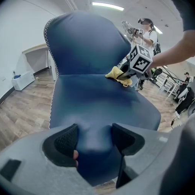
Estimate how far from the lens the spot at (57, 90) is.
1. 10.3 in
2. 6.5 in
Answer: 2
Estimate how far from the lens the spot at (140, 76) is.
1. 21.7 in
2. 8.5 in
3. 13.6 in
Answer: 2
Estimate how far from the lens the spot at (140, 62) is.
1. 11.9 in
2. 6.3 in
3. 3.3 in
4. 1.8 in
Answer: 2
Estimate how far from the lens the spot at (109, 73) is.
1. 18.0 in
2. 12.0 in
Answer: 2
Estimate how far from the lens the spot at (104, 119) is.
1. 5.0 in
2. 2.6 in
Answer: 1
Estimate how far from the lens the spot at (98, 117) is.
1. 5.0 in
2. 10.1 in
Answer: 1
